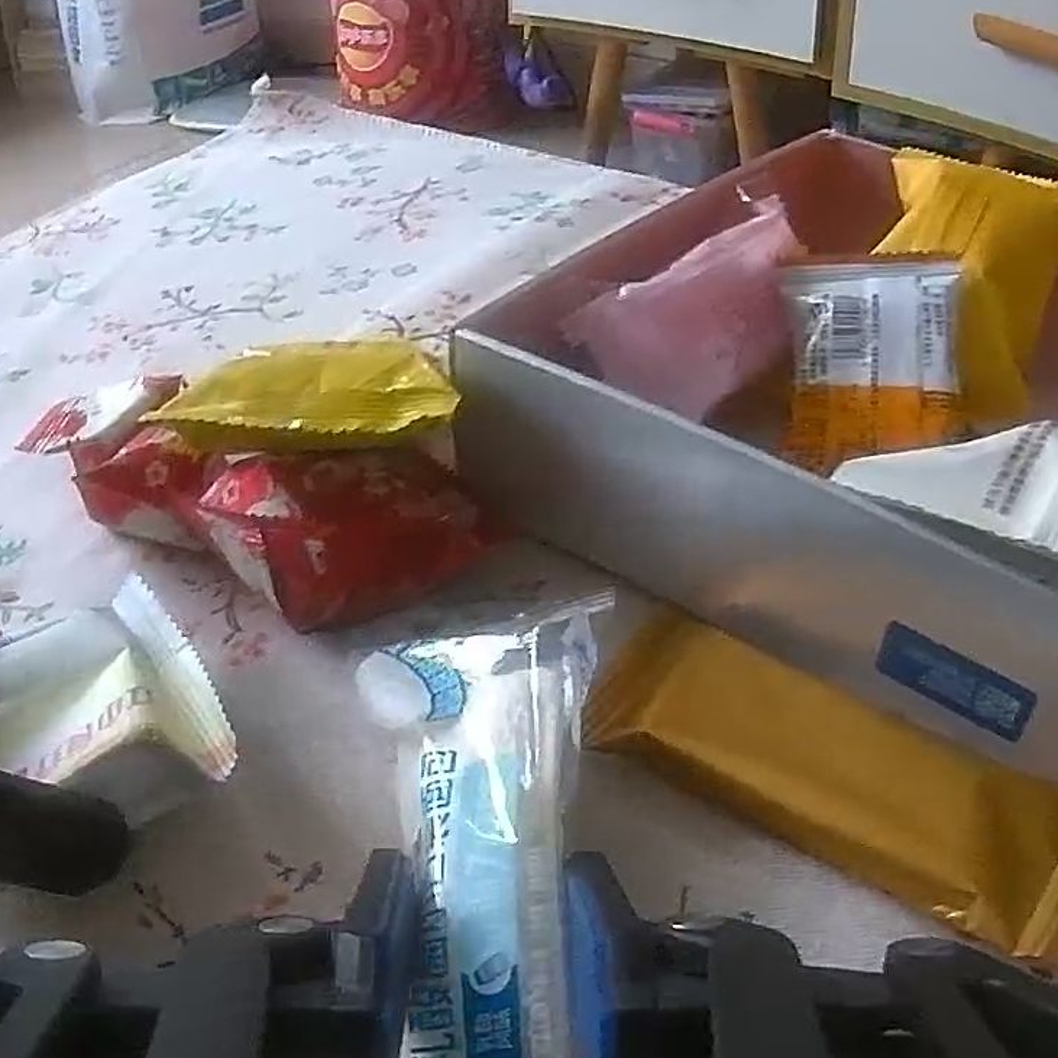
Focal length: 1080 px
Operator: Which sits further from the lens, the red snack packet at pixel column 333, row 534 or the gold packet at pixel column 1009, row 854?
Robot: The red snack packet lies farther out.
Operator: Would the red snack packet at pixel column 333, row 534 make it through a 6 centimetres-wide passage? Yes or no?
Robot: Yes
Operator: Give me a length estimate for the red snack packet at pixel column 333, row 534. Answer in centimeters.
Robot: It's about 5.8 centimetres long.
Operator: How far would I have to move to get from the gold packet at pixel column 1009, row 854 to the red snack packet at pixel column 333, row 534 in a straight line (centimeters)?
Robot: Around 14.1 centimetres, point to point.
